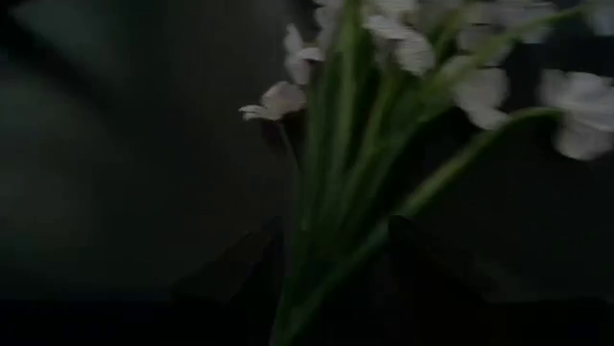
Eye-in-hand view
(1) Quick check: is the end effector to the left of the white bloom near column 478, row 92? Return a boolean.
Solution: true
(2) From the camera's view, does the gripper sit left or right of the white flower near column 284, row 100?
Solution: right
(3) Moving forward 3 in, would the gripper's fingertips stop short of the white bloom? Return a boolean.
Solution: false
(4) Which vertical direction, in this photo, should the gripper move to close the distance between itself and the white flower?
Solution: up
